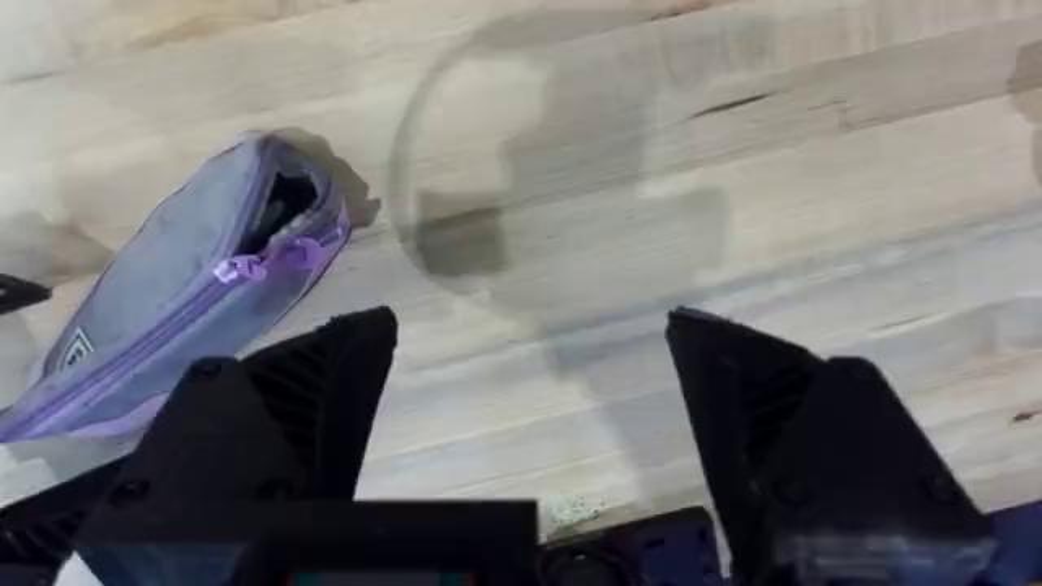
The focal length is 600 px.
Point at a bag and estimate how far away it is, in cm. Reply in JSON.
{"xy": [240, 238], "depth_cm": 27.5}
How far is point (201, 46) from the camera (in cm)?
33.7
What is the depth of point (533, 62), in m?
0.351
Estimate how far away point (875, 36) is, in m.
0.362
